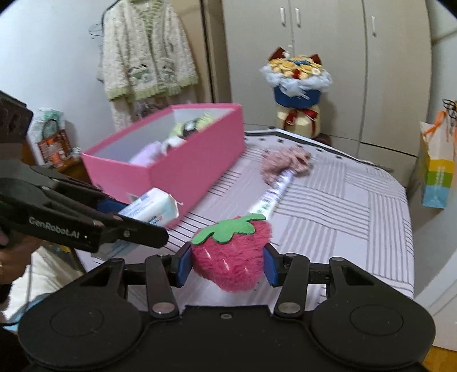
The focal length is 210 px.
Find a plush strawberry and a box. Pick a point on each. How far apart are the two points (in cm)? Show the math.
Plush strawberry: at (227, 251), depth ≈ 12.7 cm
Box: at (189, 169), depth ≈ 31.2 cm
Gap across the image ≈ 9.2 cm
Depth gap = 31.2 − 12.7 = 18.5 cm
Distance = √(gap across the image² + depth gap²) = √(9.2² + 18.5²) = 20.7 cm
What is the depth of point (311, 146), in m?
0.512
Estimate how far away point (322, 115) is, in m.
0.903
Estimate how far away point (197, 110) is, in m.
0.482
